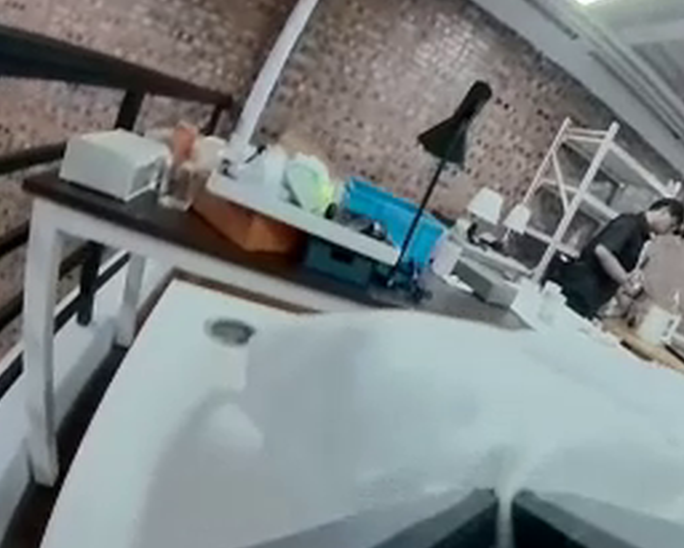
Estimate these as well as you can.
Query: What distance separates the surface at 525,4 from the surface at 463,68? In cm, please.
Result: Around 73.4 cm
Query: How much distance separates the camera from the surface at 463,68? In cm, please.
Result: Around 274.9 cm
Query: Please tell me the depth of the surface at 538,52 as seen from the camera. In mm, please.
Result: Around 2724 mm
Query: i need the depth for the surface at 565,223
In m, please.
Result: Around 2.488 m
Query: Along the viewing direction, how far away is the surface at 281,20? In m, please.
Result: Around 2.587 m
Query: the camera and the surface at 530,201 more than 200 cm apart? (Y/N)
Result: Y
